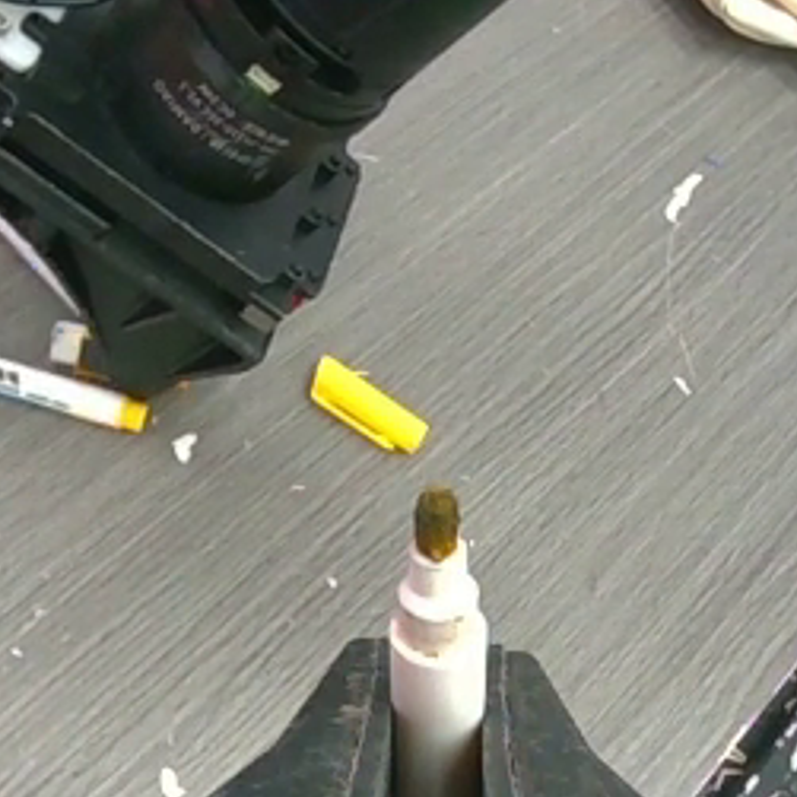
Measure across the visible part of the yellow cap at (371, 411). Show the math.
Real span: about 4.0 cm
Opposite edges: (315, 374), (418, 443)
Apparent span = sqrt((418 - 315)^2 + (443 - 374)^2) = 124 px
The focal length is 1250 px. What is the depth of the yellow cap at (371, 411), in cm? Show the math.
Distance = focal length * real span / apparent span = 1250 * 4.0 / 124 = 40.3 cm
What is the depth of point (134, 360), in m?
0.363
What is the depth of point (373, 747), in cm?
11.3
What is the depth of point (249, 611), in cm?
37.5
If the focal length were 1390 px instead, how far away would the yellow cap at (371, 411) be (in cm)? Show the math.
Distance = focal length * real span / apparent span = 1390 * 4.0 / 124 = 44.8 cm
